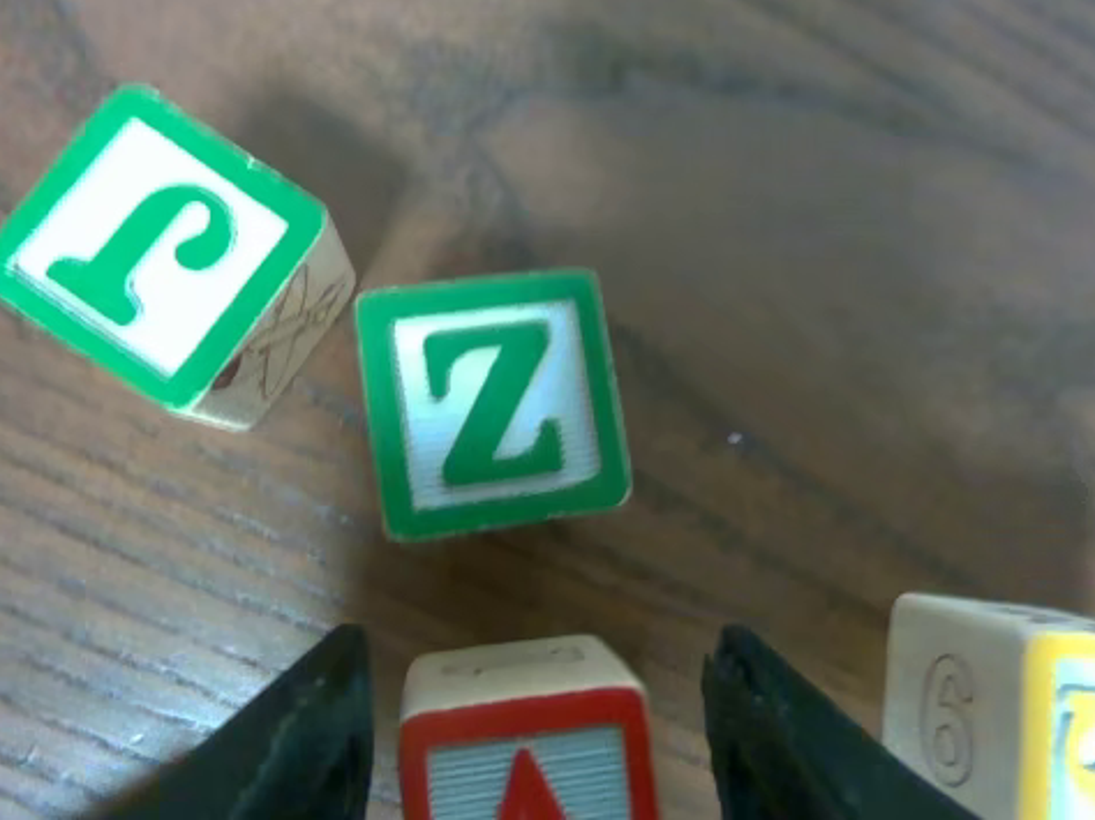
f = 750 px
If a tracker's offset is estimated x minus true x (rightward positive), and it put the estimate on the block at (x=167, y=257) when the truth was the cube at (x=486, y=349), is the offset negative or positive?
Negative.
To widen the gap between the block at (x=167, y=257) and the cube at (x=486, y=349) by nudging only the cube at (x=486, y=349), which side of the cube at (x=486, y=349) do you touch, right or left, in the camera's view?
Left.
